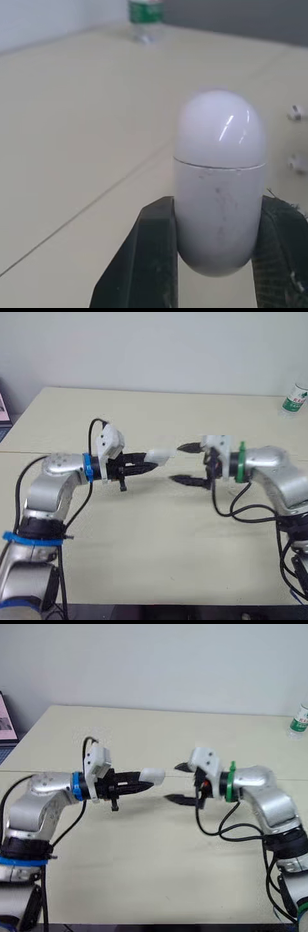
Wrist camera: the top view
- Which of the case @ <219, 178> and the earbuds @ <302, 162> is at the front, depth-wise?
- Should be the case.
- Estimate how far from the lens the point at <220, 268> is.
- Roughly 8cm.
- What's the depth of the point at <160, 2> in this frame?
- Approximately 68cm.
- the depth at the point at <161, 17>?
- It's roughly 69cm from the lens.
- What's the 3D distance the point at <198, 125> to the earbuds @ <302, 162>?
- Best guess: 27cm.
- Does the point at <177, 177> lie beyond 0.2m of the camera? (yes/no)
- no
